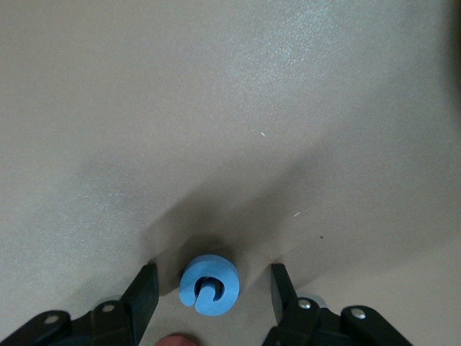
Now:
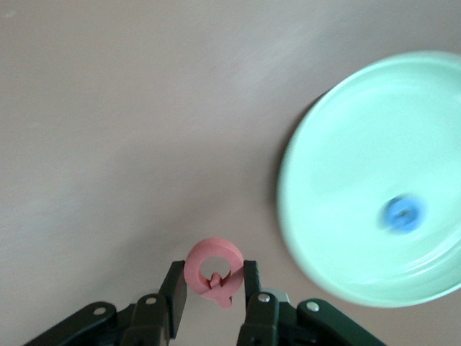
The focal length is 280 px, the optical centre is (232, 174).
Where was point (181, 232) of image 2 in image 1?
[300, 129]
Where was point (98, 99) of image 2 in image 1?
out of view
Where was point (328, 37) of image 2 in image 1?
out of view
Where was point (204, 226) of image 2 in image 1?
[339, 115]
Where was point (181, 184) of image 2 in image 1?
[295, 42]
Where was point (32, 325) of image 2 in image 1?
[76, 309]
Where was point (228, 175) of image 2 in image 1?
[375, 16]
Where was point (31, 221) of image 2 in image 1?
[56, 138]
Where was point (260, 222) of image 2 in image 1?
[434, 96]
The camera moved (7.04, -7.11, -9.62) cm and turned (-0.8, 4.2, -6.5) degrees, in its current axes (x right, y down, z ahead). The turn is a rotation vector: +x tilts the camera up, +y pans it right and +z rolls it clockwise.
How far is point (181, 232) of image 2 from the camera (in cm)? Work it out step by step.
Same point in image 1: (300, 129)
Lens distortion: small
With the camera's turn undone = (300, 129) rotated by (0.8, -4.2, 6.5) degrees = (284, 132)
Disparity in x = 284 − 181 = 103 px
Pixels from centre = 284 − 232 = 52 px
Depth = (focal length × move right − pixels from centre × move ahead) / disparity = (280 × 7.04 − 52 × (-9.62)) / 103 = (1971.2 − (-500.24)) / 103 = 2471.44 / 103 = 24.0 cm
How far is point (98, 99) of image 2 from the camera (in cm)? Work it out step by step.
Same point in image 1: out of view, so can't triangulate
Estimated depth ≈ 21.9 cm
